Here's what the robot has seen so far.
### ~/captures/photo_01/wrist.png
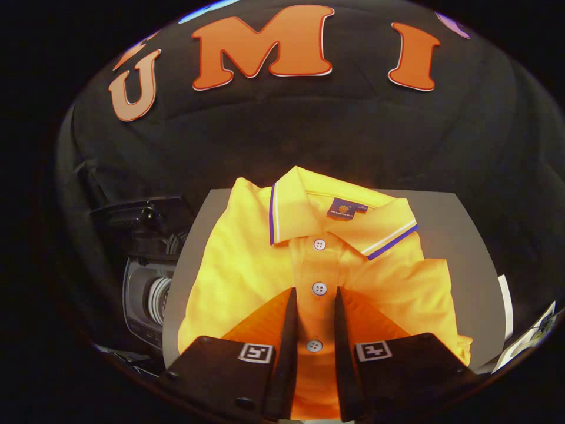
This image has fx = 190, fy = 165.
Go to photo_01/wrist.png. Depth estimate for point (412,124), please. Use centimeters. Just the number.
45
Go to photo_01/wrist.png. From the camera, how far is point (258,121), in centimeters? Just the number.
50
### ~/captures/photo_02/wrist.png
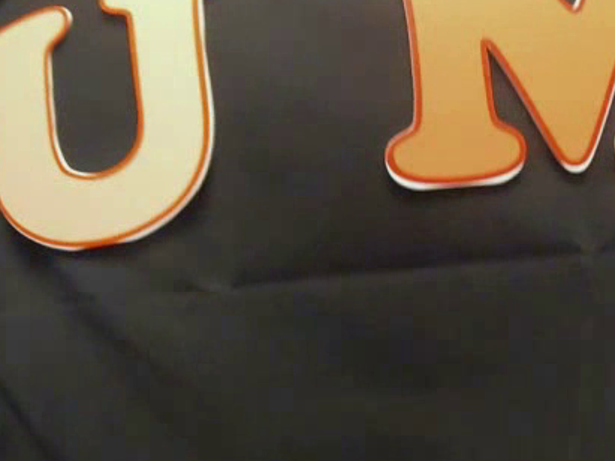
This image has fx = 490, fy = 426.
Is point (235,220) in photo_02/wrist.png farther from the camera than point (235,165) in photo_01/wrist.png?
no
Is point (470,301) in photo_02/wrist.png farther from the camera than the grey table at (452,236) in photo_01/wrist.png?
yes
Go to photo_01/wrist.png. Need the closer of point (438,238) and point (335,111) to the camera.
point (438,238)
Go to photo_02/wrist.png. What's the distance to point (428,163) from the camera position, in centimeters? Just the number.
41
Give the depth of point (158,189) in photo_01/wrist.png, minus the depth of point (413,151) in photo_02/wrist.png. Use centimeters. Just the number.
33
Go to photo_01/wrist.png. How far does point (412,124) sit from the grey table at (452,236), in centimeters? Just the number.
49
